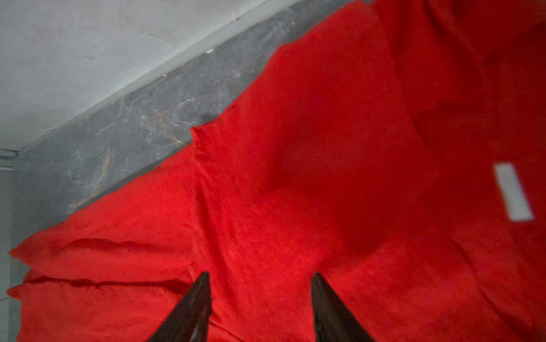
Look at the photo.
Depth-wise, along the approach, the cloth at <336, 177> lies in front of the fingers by 5 cm.
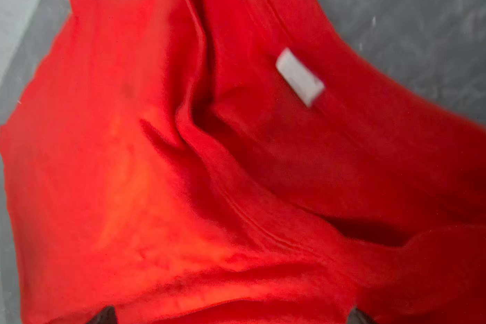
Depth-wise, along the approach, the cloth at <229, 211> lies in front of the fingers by 6 cm.
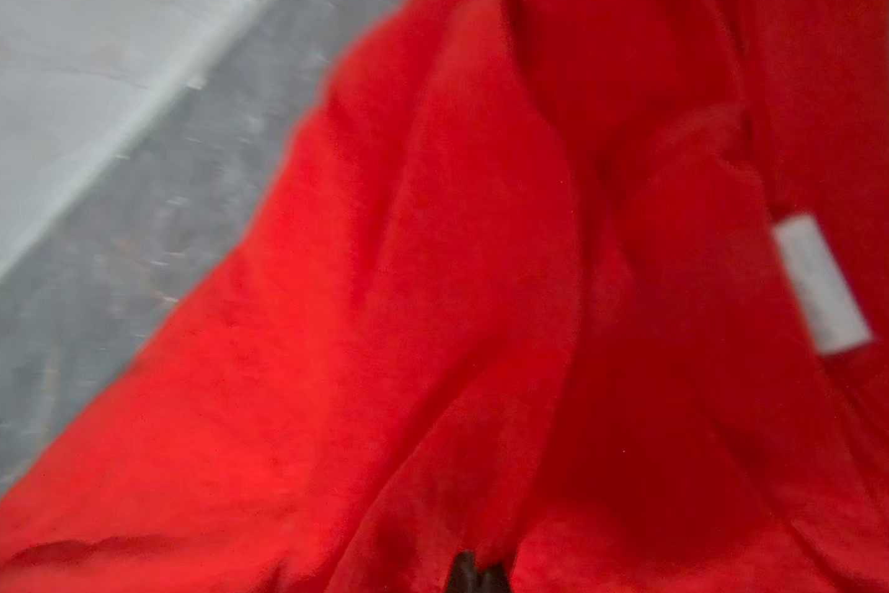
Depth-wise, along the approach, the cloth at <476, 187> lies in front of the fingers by 5 cm.
